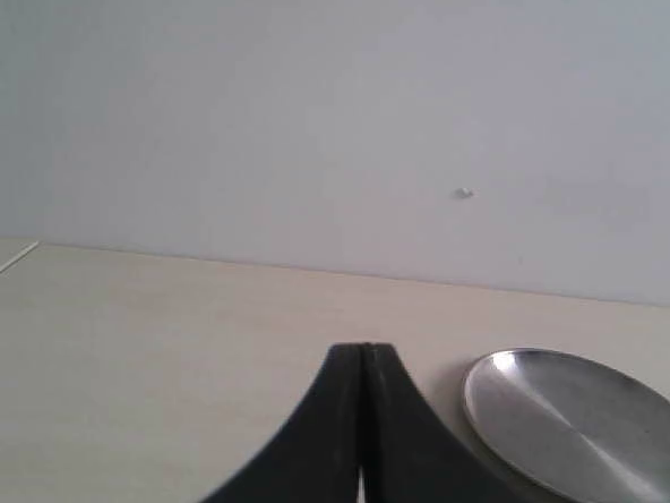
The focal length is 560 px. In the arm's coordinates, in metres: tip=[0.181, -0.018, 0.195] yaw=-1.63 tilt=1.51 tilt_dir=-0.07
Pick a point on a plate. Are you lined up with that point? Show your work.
Plate: at (587, 428)
Spot straight below the gripper: below the picture
Offset right in the picture ≈ 0.217 m
Offset up in the picture ≈ 0.270 m
Picture right, in the arm's axes = (cos(yaw), sin(yaw)) = (cos(-1.63), sin(-1.63)) = (-0.059, -0.998)
Picture up, in the arm's axes = (-sin(yaw), cos(yaw)) = (0.998, -0.059)
Move = offset right × picture right + offset up × picture up = 0.217 × (-0.059, -0.998) + 0.270 × (0.998, -0.059) = (0.257, -0.232) m
Goal = tip + move = (0.181, -0.018) + (0.257, -0.232) = (0.438, -0.250) m
Distance to move = √(0.257² + (-0.232)²) = 0.346 m
Lined up (within 0.02 m)? 0.346 ≥ 0.02, so no
